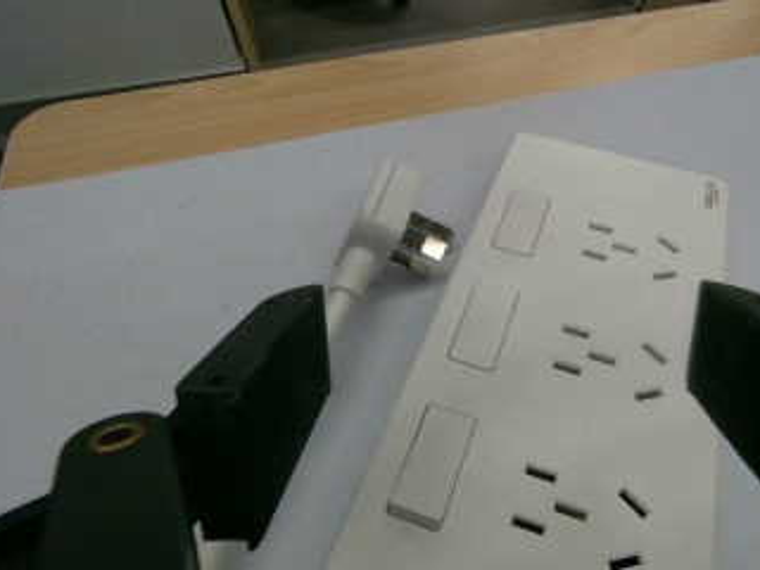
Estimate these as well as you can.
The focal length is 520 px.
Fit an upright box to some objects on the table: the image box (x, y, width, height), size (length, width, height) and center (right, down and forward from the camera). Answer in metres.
1. white power plug: [328, 157, 126, 183]; [0.060, 0.027, 0.034]; [0.002, -0.006, 0.179] m

